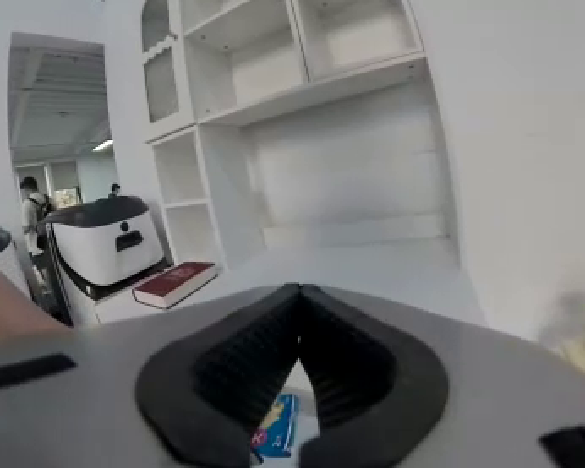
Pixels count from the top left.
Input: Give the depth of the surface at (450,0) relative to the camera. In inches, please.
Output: ~18.1 in
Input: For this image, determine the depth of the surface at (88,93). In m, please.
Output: ~2.488 m
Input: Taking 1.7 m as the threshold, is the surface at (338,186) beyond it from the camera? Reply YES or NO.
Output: NO
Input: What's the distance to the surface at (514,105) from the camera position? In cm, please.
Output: ~51.0 cm
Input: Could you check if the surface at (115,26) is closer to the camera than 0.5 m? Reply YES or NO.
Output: NO
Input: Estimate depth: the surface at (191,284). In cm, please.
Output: ~76.2 cm
